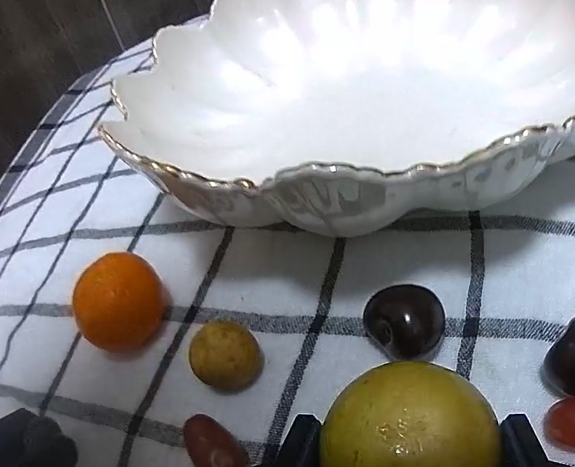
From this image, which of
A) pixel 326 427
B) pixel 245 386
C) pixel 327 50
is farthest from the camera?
pixel 327 50

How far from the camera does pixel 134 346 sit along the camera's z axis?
0.19m

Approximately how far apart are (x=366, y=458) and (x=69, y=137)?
1.250 feet

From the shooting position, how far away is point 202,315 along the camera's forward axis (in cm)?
19.8

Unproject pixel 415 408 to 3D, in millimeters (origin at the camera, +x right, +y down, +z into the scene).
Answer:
(27, 38, 90)

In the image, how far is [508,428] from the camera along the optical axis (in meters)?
0.09

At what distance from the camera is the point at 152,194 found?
10.74 inches

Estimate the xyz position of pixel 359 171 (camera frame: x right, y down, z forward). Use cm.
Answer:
(2.0, -1.8, 12.7)

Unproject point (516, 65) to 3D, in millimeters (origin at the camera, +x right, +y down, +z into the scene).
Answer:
(133, -110, 244)

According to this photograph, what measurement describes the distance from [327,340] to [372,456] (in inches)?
3.30

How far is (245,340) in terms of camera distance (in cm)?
16.1

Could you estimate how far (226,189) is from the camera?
153 millimetres

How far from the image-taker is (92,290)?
18.3cm

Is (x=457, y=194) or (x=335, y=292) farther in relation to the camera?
(x=335, y=292)

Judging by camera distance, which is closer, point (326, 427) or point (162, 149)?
point (326, 427)

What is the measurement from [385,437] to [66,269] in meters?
0.23

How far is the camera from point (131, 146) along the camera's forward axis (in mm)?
204

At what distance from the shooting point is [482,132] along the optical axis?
21.4 centimetres

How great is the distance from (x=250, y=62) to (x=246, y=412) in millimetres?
243

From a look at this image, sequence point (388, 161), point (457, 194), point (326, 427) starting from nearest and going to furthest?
point (326, 427)
point (457, 194)
point (388, 161)

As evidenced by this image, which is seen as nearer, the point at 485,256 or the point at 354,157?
the point at 485,256

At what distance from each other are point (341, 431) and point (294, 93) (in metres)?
0.24

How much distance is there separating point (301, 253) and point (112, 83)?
15.2 cm
